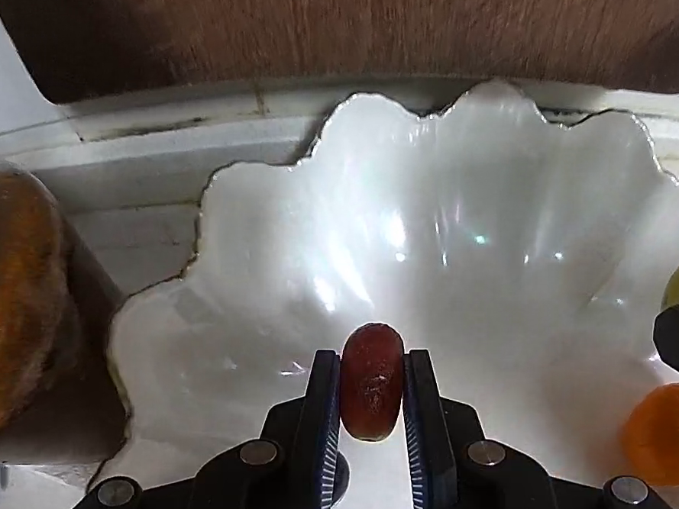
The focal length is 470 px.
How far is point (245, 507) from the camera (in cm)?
6.1
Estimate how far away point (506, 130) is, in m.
0.197
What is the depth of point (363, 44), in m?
0.145
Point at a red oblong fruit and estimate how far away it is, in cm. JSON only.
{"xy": [373, 375], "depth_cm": 11.3}
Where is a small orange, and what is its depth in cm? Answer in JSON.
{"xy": [674, 430], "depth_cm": 14.5}
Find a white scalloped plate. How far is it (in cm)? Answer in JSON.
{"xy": [518, 247], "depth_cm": 21.6}
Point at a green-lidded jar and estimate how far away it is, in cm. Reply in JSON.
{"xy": [8, 378], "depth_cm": 9.5}
